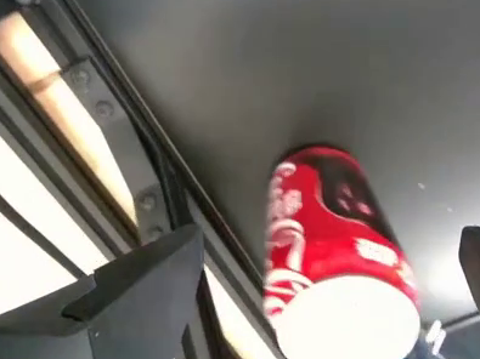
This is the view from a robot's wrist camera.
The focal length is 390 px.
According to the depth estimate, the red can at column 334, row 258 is 16 cm from the camera.
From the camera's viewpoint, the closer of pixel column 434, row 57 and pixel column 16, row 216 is pixel column 434, row 57.
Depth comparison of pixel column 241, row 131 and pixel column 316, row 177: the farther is pixel column 241, row 131.
